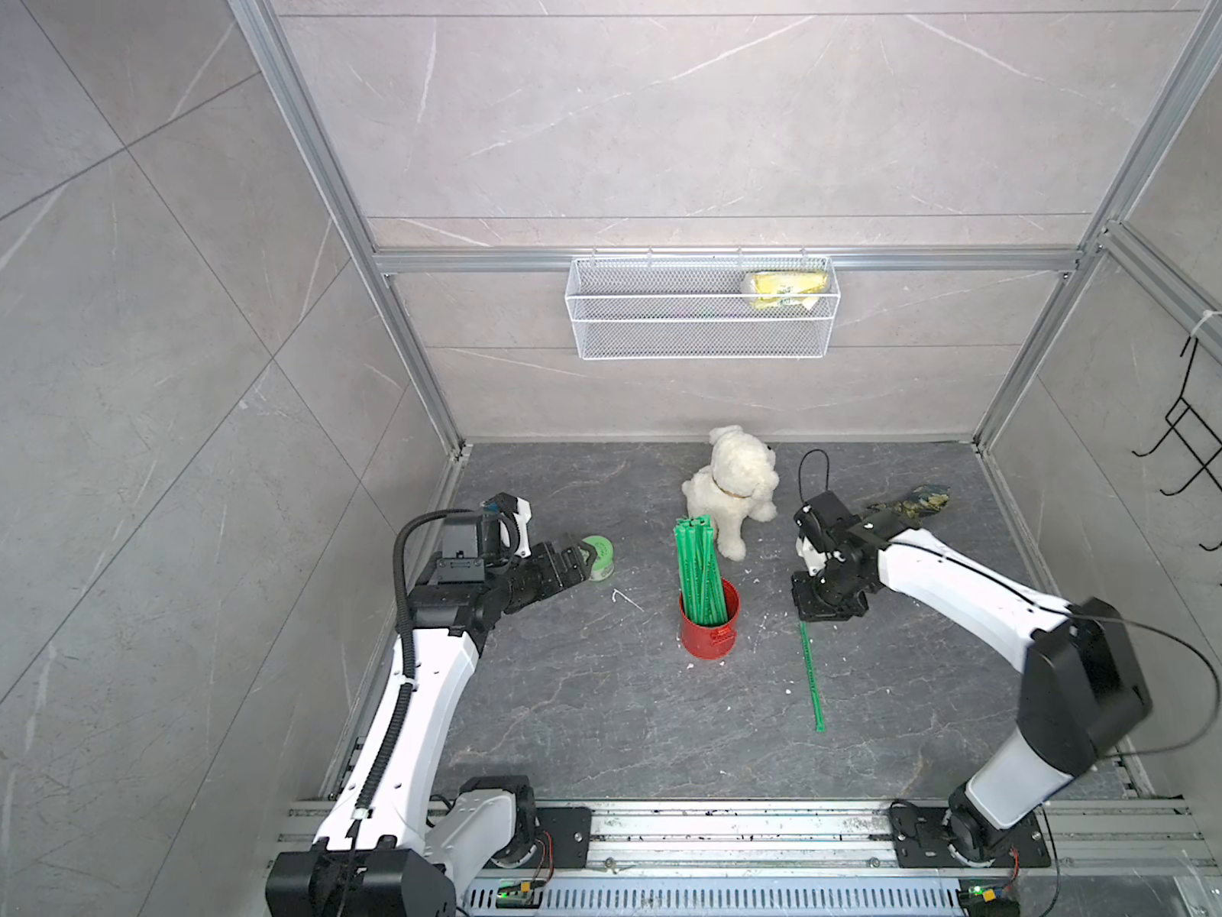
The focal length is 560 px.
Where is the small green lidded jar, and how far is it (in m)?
(603, 560), 0.991 m
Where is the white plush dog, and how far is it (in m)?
(738, 486), 0.945 m
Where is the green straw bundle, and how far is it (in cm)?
(705, 597), 86.3 cm
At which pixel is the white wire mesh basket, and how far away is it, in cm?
(777, 307), 90.9 cm
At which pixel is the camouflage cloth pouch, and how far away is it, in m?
(925, 500), 1.073 m
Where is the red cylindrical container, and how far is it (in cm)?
(708, 642), 85.3 cm
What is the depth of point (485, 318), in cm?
104.1
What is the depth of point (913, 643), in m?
0.93
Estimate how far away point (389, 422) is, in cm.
103.0
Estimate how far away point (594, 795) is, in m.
0.79
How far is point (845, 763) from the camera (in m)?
0.82
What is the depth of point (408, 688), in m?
0.47
